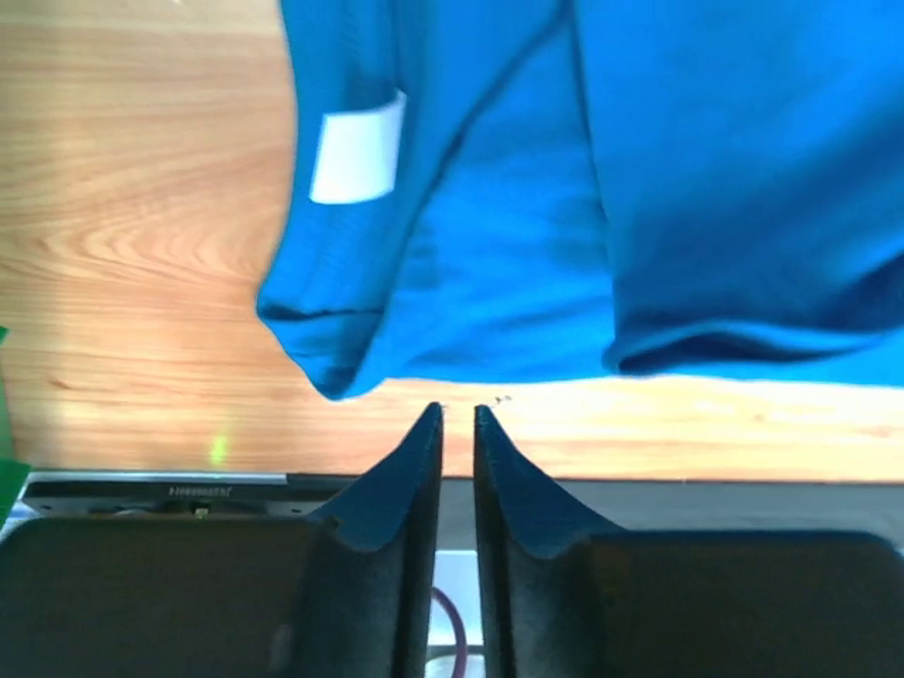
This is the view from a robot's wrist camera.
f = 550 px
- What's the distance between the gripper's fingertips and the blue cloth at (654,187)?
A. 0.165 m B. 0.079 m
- B.
